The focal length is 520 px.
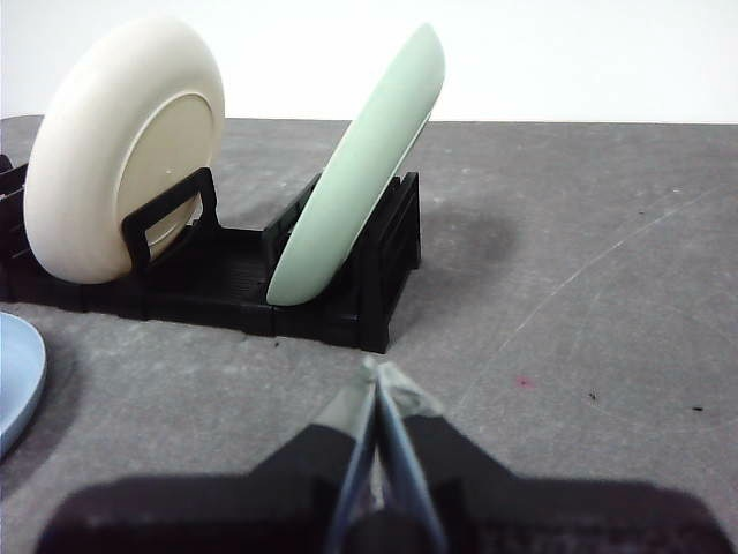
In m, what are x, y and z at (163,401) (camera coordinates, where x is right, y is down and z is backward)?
(-0.127, 0.074, -0.309)

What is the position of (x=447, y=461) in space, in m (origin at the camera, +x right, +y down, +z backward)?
(0.011, 0.030, -0.084)

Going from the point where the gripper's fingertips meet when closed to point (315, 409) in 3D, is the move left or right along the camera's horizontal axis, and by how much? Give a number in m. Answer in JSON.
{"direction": "left", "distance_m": 0.036}

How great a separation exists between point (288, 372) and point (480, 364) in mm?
118

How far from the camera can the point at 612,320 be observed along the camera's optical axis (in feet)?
1.13

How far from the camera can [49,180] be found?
283 millimetres

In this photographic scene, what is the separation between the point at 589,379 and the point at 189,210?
0.33 meters

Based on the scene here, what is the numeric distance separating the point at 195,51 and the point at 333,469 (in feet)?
1.13

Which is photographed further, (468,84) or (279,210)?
(468,84)

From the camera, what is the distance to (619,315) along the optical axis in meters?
0.35

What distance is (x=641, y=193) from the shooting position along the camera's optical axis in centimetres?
50.3

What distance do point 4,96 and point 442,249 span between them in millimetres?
929

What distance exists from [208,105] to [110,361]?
19.5 cm

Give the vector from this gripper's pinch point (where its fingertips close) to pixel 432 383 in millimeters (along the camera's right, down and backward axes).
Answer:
(33, 38, -173)

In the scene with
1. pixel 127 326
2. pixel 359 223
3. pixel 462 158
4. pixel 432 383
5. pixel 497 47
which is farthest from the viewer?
pixel 497 47

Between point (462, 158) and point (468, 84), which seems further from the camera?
point (468, 84)

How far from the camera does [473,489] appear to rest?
57 mm

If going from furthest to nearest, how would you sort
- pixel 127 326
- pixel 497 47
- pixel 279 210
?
pixel 497 47 > pixel 279 210 > pixel 127 326

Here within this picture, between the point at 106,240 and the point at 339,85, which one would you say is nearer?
the point at 106,240

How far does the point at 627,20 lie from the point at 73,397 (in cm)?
70.1

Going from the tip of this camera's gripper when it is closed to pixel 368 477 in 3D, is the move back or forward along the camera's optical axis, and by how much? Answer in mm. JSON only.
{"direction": "back", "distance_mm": 24}

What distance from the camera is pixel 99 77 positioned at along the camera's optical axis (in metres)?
0.28

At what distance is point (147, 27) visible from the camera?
30.9 cm

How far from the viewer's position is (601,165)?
22.48 inches

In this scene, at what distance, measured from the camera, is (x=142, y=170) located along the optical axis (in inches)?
13.46

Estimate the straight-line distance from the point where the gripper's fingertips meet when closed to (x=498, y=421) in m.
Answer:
0.17

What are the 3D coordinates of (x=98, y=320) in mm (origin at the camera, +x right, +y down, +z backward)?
(-205, 33, -384)
